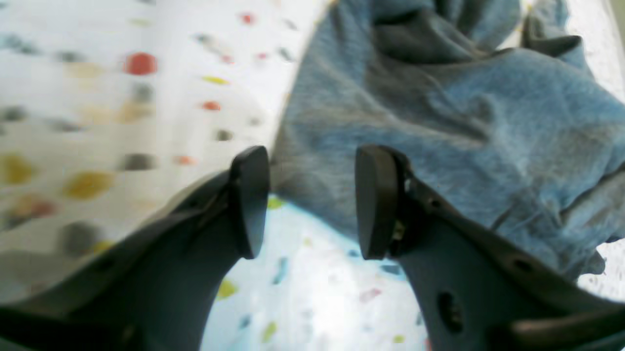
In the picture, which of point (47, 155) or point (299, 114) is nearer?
point (47, 155)

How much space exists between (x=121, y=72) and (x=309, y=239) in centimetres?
12.4

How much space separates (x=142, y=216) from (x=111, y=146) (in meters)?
0.034

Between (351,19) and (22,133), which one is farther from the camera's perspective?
(351,19)

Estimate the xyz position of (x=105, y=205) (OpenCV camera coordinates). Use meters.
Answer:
(-0.091, 0.012, 0.113)

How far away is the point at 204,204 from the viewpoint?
0.261ft

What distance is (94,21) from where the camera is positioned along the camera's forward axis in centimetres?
11.7

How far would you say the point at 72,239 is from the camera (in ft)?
0.352

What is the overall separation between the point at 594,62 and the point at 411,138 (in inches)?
17.05

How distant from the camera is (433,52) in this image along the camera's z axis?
17.5 centimetres

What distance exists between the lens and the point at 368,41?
0.176 meters

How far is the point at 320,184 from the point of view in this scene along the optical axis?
0.495ft

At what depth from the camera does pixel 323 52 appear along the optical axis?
167 millimetres

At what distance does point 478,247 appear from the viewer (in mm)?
61

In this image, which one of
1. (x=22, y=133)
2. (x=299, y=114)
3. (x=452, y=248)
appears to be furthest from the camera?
(x=299, y=114)

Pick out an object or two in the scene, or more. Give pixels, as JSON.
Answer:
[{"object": "shirt", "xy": [439, 122]}]

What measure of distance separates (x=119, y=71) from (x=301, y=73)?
0.298ft

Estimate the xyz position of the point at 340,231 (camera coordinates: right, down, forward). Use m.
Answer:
(0.014, 0.032, 0.161)
